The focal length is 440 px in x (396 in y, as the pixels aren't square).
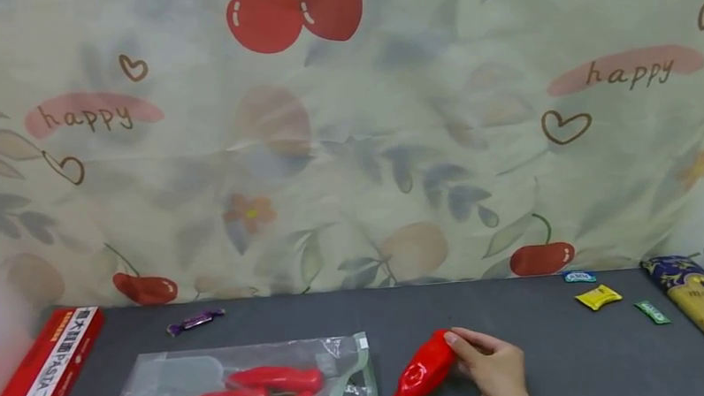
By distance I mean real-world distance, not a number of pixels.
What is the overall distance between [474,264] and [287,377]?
358 millimetres

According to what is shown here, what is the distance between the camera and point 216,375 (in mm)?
553

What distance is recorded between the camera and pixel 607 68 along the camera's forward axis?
1.780 ft

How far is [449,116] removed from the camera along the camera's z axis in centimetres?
56.1

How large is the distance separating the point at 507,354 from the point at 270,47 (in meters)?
0.461

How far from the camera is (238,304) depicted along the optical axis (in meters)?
0.689

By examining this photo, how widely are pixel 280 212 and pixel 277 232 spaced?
0.126ft

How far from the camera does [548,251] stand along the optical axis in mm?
717

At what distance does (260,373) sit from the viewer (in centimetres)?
54.0

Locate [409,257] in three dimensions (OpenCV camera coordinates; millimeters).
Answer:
(89, 104, 691)

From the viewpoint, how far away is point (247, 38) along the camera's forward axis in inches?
18.90

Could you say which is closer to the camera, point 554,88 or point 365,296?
point 554,88

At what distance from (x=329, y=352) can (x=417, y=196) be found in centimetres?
26.5

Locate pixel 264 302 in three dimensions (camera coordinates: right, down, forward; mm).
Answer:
(-143, 189, 695)

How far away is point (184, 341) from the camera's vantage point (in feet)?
1.999

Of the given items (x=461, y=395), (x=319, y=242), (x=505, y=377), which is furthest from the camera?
(x=319, y=242)

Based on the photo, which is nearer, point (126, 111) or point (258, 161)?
point (126, 111)

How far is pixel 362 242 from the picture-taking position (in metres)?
0.664

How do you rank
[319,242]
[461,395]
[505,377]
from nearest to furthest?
1. [505,377]
2. [461,395]
3. [319,242]

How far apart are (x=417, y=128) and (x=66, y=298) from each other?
62.3 cm

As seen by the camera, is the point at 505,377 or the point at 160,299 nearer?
the point at 505,377

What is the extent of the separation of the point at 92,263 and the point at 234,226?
0.810 ft

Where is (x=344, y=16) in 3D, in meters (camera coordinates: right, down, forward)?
(-0.009, -0.204, 0.471)
